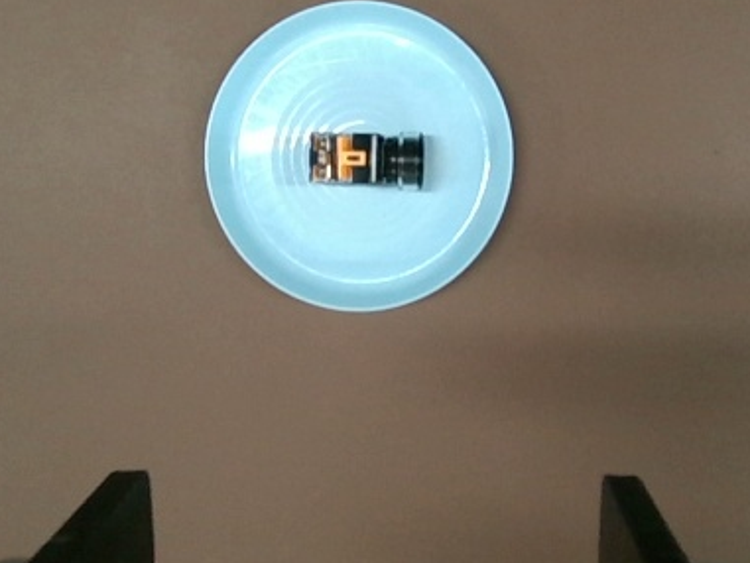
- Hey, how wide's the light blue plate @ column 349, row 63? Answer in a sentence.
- The estimated width of the light blue plate @ column 349, row 63 is 18.6 cm.
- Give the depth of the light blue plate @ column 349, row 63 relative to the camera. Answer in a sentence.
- The range from the camera to the light blue plate @ column 349, row 63 is 46.7 cm.
